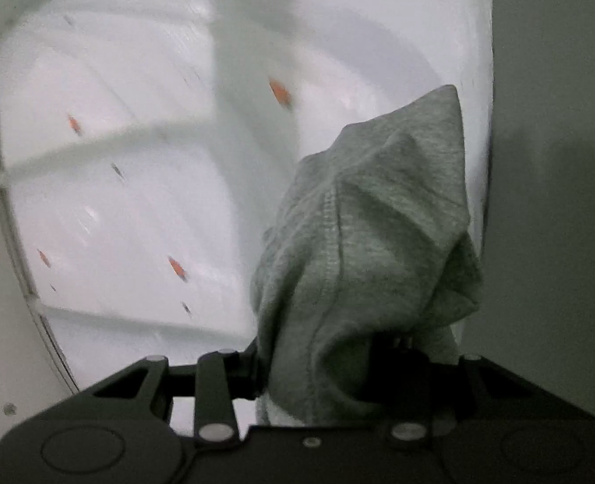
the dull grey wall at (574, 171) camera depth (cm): 32.0
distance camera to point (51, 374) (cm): 109.0
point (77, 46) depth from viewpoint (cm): 63.1
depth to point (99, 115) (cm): 69.8
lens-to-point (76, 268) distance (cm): 89.7
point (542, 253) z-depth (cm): 41.1
